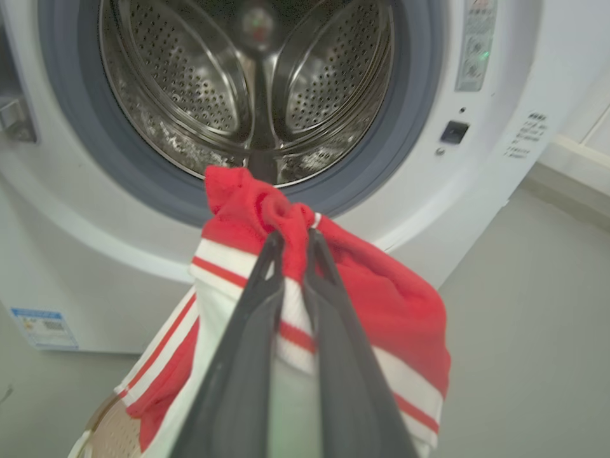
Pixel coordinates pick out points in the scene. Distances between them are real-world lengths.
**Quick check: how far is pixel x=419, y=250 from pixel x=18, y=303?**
21.4 inches

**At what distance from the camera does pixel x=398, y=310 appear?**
4.4 inches

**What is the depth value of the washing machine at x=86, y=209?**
13.4 inches

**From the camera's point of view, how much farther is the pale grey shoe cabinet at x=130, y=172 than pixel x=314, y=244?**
not in view

